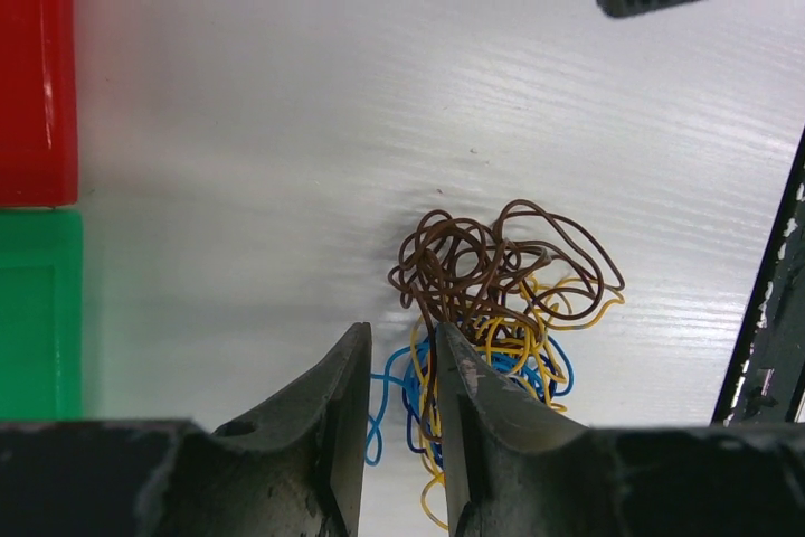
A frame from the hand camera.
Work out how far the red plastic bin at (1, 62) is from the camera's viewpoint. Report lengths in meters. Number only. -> 0.122
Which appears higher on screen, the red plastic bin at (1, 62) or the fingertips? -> the red plastic bin at (1, 62)
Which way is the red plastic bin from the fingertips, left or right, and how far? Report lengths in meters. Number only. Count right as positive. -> -0.101
